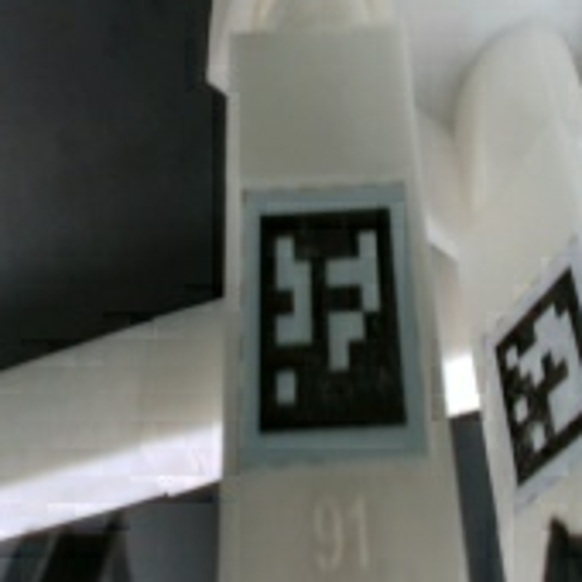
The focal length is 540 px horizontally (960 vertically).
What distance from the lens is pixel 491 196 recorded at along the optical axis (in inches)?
5.47

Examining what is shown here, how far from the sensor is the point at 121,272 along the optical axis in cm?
19.1

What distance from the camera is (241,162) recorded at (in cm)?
8.7

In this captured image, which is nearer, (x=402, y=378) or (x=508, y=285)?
(x=402, y=378)

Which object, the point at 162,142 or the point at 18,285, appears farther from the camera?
the point at 18,285

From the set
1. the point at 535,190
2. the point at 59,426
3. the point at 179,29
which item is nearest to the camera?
the point at 535,190

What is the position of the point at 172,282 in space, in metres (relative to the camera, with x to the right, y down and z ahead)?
(-0.042, -0.002, 0.194)

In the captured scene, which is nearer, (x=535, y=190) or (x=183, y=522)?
(x=535, y=190)

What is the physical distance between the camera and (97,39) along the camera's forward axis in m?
0.148

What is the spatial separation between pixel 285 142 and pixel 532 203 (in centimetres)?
7.0

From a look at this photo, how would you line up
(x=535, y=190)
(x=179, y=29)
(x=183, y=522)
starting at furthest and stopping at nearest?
(x=183, y=522)
(x=179, y=29)
(x=535, y=190)

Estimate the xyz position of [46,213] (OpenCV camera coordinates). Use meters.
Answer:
(-0.079, -0.014, 0.177)

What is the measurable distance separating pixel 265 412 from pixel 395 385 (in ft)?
0.060

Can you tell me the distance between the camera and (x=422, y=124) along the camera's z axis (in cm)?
15.6

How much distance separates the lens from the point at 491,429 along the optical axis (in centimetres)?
12.4

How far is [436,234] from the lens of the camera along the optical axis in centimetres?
14.2

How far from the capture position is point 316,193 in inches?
3.31

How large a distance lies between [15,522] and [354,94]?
170 millimetres

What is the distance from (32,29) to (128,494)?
9.4 centimetres

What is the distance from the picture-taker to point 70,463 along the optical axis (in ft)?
0.613

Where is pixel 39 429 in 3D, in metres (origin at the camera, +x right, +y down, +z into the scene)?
(-0.089, 0.028, 0.195)

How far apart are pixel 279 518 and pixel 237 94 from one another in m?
0.041
